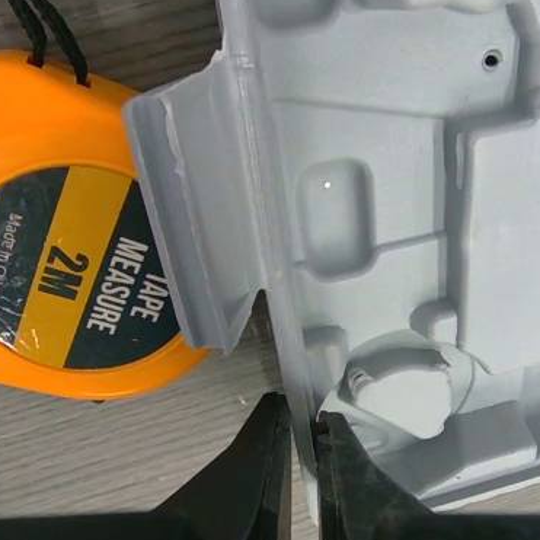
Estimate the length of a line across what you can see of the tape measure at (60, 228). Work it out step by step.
True size: about 5.9 cm
Edge pixels: (21, 387), (99, 77)
Size in the image = sqrt((99 - 21)^2 + (387 - 77)^2) = 320 px
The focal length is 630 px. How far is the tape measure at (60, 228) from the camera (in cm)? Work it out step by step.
Distance from the camera = focal length * true size / size in the image = 630 * 5.9 / 320 = 11.6 cm
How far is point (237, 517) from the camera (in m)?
0.081
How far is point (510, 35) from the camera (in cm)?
11.2
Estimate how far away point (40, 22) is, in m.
0.099
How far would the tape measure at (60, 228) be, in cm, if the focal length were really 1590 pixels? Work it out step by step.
Distance from the camera = focal length * true size / size in the image = 1590 * 5.9 / 320 = 29.3 cm
